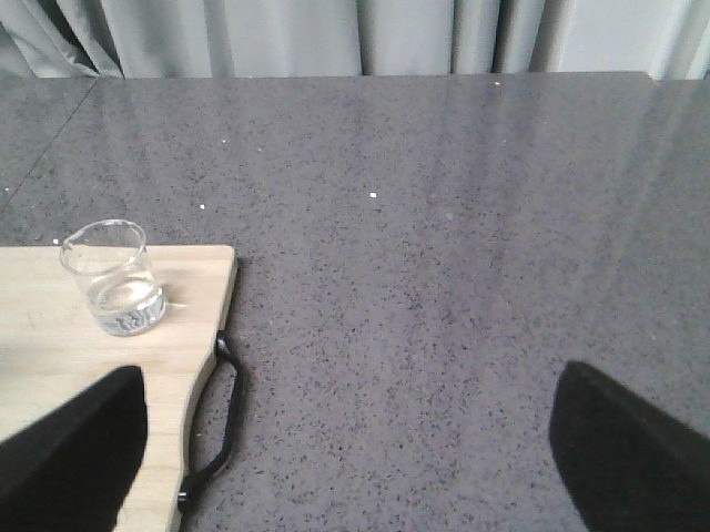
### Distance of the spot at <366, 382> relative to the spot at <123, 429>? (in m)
approx 0.254 m

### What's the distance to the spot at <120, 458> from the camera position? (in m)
Its depth is about 0.102 m.

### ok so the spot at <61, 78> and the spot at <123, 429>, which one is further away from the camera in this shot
The spot at <61, 78> is deeper.

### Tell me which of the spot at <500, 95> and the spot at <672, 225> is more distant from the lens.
The spot at <500, 95>, by depth.

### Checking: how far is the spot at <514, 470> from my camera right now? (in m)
Roughly 0.306 m.

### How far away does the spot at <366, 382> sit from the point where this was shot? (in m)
It's about 0.348 m away.

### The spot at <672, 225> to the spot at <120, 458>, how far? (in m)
My estimate is 0.481 m.

